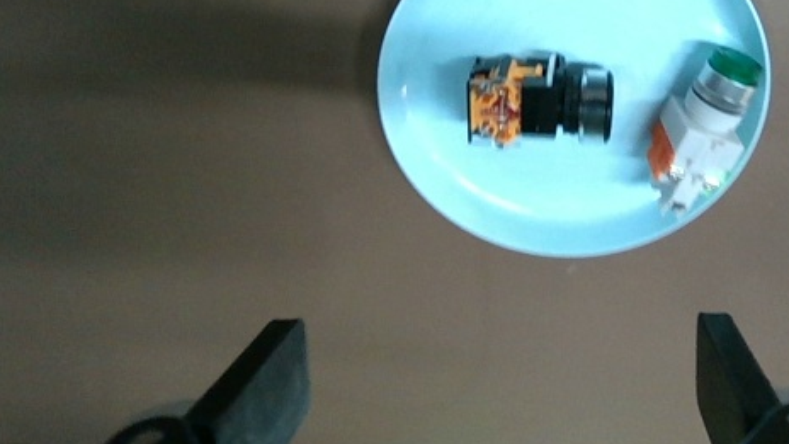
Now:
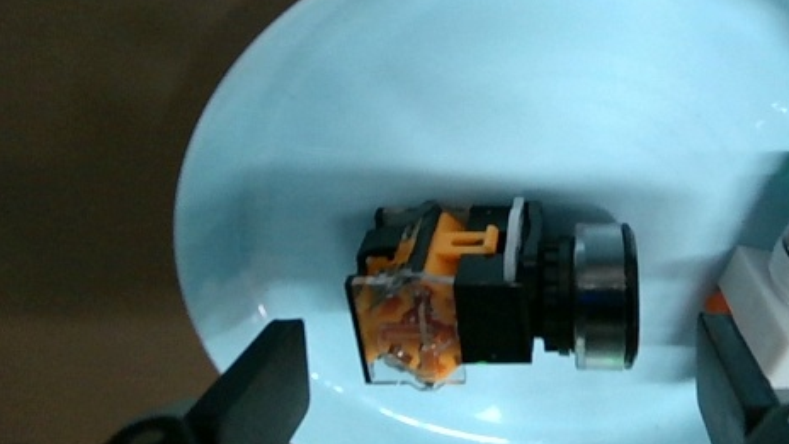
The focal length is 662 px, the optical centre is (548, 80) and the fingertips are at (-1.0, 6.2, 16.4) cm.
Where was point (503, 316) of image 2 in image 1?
[546, 104]
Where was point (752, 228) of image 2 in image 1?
[678, 84]
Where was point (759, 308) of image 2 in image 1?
[676, 119]
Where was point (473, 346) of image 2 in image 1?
[528, 120]
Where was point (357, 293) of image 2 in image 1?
[471, 89]
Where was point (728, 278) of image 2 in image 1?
[663, 111]
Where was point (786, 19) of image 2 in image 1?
out of view
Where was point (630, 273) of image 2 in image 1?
[609, 93]
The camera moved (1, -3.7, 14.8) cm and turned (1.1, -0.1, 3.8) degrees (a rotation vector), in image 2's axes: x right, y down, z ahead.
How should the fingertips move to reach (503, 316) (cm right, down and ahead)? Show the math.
Same point in image 1: (546, 104)
Lens distortion: small
Without the rotation = (546, 104) rotated by (-1.1, 0.1, -3.8) degrees = (549, 117)
Disparity in y = 117 - 316 = -199 px
Pixels from centre = 117 - 80 = 37 px
Depth = (focal length · move down - pixels from centre · move ahead) / disparity = (662 · (-3.7) - 37 · 14.8) / (-199) = (-2449.4 - 547.6) / (-199) = -2997 / (-199) = 15.1 cm
Right of the camera = (x - centre x) · depth / focal length = (503 - 548) · 15.1 / 662 = -1.0 cm
Down from the camera = (y - centre y) · depth / focal length = (316 - 80) · 15.1 / 662 = 5.4 cm
Offset = (right, down, depth) - fingertips = (-1.0, 5.4, 15.1) - (-1.0, 6.2, 16.4) = (0.0, -0.8, -1.3) cm
Between the fingers? yes
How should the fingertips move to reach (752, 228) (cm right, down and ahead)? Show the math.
Same point in image 1: (678, 84)
Lens distortion: small
Without the rotation = (678, 84) rotated by (-1.1, 0.1, -3.8) degrees = (680, 88)
Disparity in y = 88 - 228 = -140 px
Pixels from centre = 88 - 80 = 8 px
Depth = (focal length · move down - pixels from centre · move ahead) / disparity = (662 · (-3.7) - 8 · 14.8) / (-140) = (-2449.4 - 118.4) / (-140) = -2567.8 / (-140) = 18.3 cm
Right of the camera = (x - centre x) · depth / focal length = (752 - 548) · 18.3 / 662 = 5.6 cm
Down from the camera = (y - centre y) · depth / focal length = (228 - 80) · 18.3 / 662 = 4.1 cm
Offset = (right, down, depth) - fingertips = (5.6, 4.1, 18.3) - (-1.0, 6.2, 16.4) = (6.6, -2.1, 1.9) cm
Between the fingers? no
